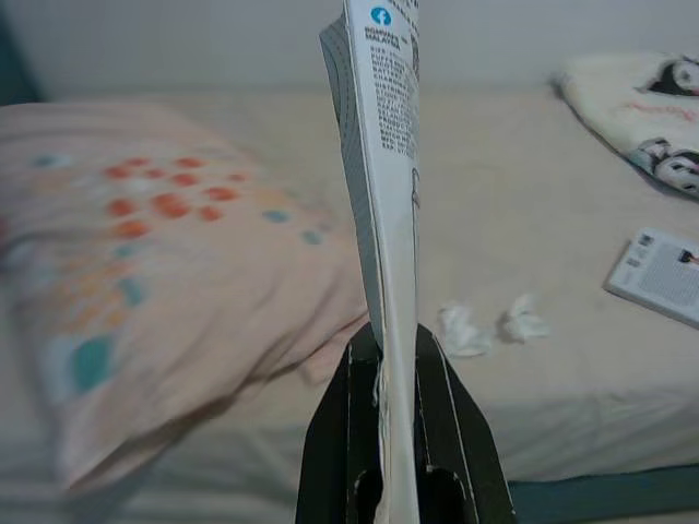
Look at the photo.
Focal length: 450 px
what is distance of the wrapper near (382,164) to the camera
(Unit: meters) Its depth is about 0.096 meters.
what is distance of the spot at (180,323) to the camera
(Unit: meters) Its depth is about 0.402 meters.
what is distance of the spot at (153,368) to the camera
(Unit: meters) Its depth is about 0.380 meters.
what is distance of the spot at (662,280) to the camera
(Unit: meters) Its depth is about 0.592 meters.
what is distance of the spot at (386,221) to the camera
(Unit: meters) Its depth is about 0.088 meters.
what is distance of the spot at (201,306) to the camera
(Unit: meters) Its depth is about 0.415 meters.
